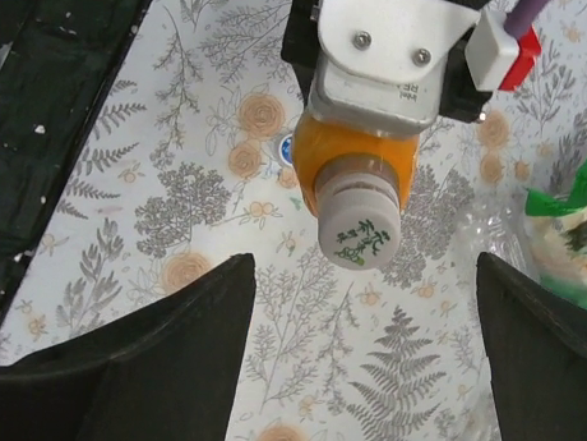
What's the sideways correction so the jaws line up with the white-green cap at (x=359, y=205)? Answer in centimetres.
0.2 to the left
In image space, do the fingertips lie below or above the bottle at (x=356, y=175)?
below
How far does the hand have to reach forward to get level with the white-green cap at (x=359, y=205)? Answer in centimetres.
2.9
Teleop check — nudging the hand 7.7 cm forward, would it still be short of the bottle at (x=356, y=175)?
nope
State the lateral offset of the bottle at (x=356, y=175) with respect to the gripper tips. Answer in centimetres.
0.3 to the left
